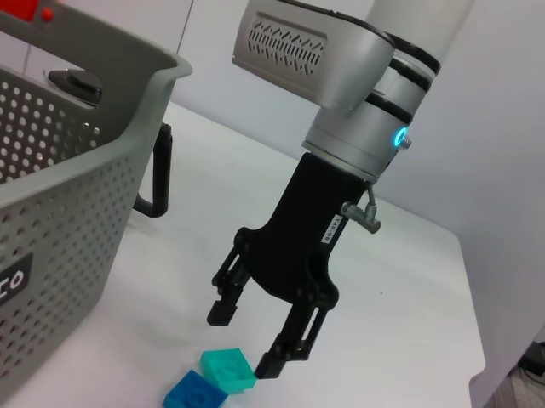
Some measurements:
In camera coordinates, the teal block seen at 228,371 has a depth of 370 millimeters.
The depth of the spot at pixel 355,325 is 509 millimeters.
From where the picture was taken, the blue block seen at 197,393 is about 341 millimeters away.
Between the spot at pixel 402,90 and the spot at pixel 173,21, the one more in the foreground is the spot at pixel 402,90.
